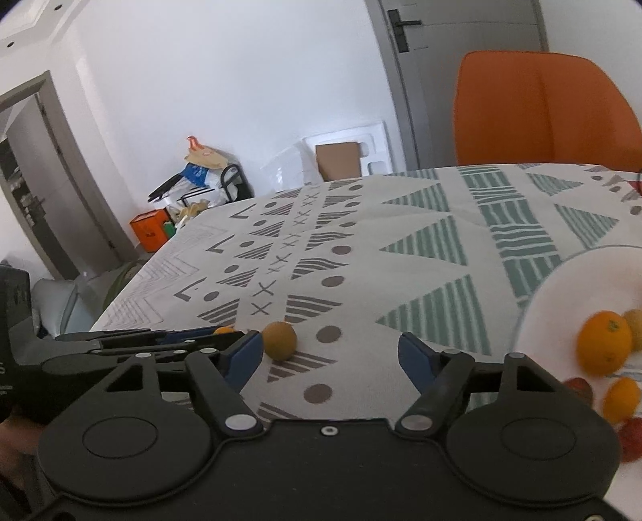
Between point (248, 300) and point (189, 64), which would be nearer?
point (248, 300)

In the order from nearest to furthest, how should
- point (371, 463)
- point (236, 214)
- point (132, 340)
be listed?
point (371, 463), point (132, 340), point (236, 214)

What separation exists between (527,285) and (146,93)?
2.306 meters

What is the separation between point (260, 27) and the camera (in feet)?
3.923

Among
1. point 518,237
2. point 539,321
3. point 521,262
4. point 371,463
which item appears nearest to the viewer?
point 371,463

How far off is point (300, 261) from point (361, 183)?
0.560ft

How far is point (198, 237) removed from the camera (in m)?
0.423

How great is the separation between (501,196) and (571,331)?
19.0cm

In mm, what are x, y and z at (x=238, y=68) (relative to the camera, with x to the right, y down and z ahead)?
(-523, -1118, 1372)

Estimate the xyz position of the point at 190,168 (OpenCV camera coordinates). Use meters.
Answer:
(-0.879, -0.606, 1.667)

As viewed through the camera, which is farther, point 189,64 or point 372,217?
point 189,64

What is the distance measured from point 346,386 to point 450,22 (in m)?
1.572

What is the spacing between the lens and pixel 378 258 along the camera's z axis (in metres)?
0.258

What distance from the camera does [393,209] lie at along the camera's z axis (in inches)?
12.37

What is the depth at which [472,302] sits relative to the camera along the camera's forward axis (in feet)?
0.624

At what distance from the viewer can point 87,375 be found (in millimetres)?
99

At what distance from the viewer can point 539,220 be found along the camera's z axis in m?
0.233

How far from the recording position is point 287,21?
1153 mm

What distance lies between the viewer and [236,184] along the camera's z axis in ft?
5.800

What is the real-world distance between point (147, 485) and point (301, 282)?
0.731 feet

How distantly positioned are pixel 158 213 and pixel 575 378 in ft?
8.038

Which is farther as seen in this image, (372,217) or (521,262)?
(372,217)

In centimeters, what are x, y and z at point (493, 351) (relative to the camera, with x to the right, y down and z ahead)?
(9.9, 5.2, 15.7)
